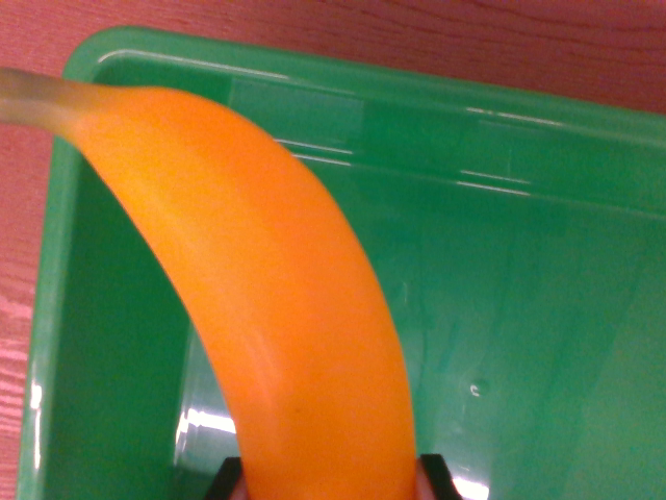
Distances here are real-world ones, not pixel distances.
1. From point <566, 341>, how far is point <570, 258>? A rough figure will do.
0.05 m
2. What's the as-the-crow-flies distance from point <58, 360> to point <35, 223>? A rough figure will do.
0.15 m
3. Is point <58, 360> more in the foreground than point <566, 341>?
Yes
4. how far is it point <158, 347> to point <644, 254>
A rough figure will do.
0.27 m
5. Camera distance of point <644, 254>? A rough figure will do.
0.36 m
